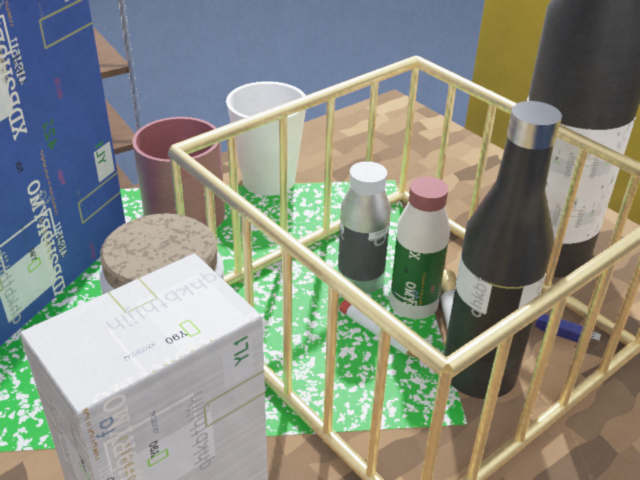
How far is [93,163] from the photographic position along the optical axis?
0.660 metres

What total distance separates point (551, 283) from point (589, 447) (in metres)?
0.167

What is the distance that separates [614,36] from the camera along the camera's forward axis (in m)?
0.558

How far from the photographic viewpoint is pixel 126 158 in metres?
2.150

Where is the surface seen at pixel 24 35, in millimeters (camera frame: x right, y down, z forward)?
(-211, -146, 546)

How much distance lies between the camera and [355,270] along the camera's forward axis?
2.171ft

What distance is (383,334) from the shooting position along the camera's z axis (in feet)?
1.420

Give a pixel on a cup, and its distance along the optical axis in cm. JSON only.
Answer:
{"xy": [265, 138], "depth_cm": 74.1}

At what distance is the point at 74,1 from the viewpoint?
0.583 m

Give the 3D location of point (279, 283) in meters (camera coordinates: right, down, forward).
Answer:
(-0.036, 0.039, 0.686)

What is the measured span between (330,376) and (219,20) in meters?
2.633

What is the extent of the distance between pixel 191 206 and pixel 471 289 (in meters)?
0.296

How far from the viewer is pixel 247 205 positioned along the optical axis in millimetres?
507

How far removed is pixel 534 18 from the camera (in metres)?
0.979

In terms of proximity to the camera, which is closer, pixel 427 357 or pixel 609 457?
pixel 427 357

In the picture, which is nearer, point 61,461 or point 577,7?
point 61,461

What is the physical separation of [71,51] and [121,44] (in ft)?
7.482

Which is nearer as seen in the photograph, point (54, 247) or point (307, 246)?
point (54, 247)
